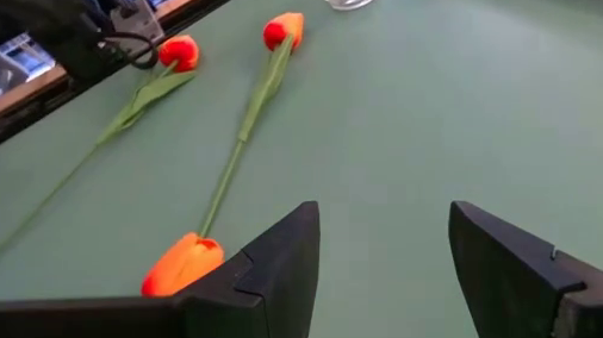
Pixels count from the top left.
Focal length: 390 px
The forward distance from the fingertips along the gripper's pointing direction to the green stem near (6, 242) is 16.6 cm.
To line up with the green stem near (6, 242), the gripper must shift left.
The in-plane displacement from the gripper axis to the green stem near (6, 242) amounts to 29.3 cm left and 12.1 cm down.
